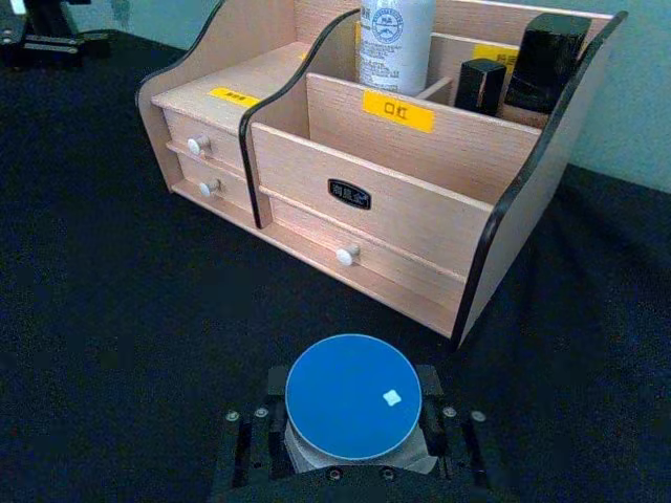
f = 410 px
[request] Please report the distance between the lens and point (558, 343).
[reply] approximately 24.0 centimeters
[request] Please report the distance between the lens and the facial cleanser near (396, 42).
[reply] approximately 24.1 centimeters
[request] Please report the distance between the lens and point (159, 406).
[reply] approximately 22.1 centimeters
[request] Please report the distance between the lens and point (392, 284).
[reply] approximately 26.8 centimeters
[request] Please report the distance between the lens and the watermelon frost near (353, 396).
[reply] approximately 13.9 centimeters
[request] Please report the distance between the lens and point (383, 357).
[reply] approximately 14.7 centimeters
